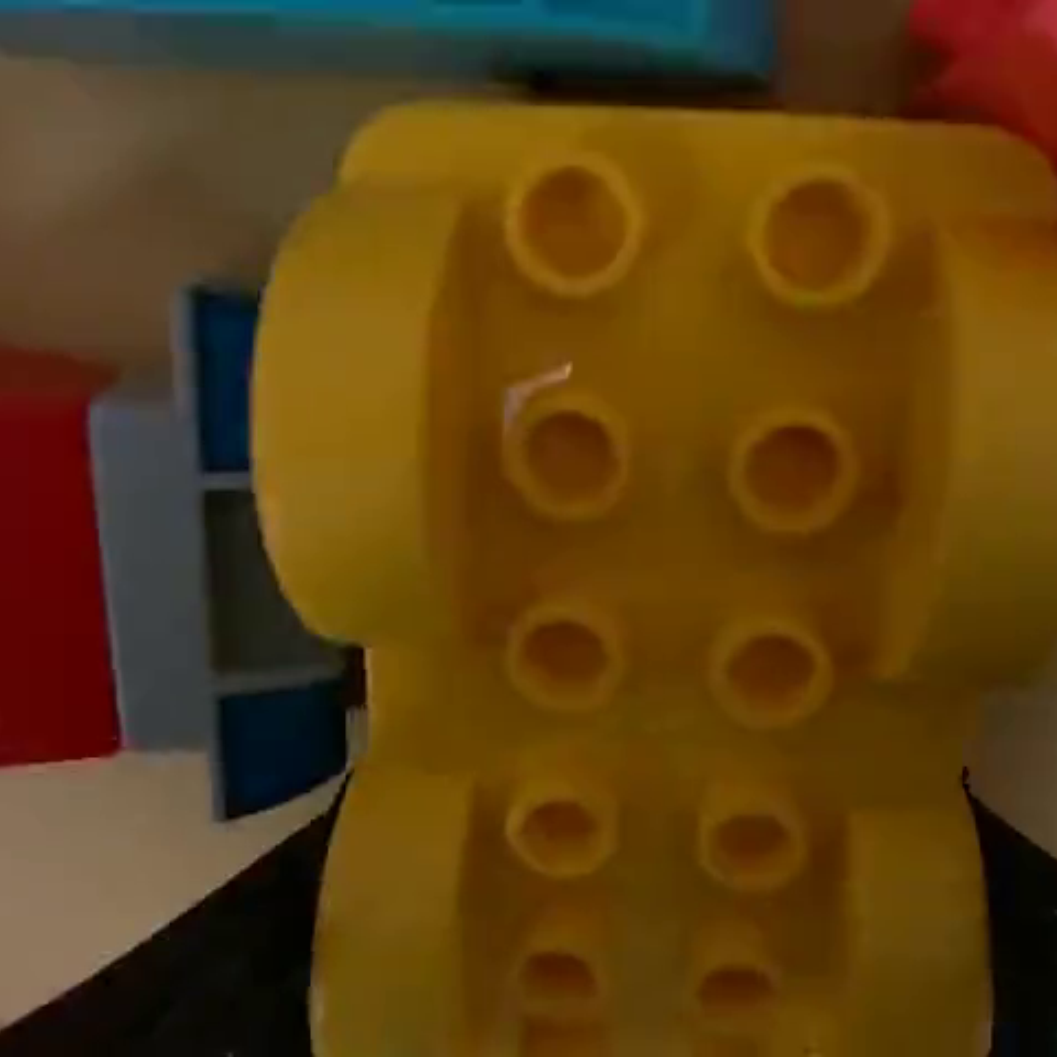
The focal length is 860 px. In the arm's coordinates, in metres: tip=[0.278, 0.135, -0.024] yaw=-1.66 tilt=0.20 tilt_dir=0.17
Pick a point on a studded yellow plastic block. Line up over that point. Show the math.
Studded yellow plastic block: at (672, 540)
Spot straight below the gripper: (650, 848)
Offset right in the image ≈ 0.002 m
Offset up in the image ≈ 0.040 m
Image right, in the arm's axes = (cos(yaw), sin(yaw)) = (cos(-1.66), sin(-1.66)) = (-0.089, -0.996)
Image up, in the arm's axes = (-sin(yaw), cos(yaw)) = (0.996, -0.089)
Move = offset right × image right + offset up × image up = 0.002 × (-0.089, -0.996) + 0.040 × (0.996, -0.089) = (0.040, -0.006) m
Target = tip + move = (0.278, 0.135) + (0.040, -0.006) = (0.318, 0.129) m
Distance to move = √(0.040² + (-0.006)²) = 0.040 m
Lined up already (within 0.02 m)? 0.040 ≥ 0.02, so no
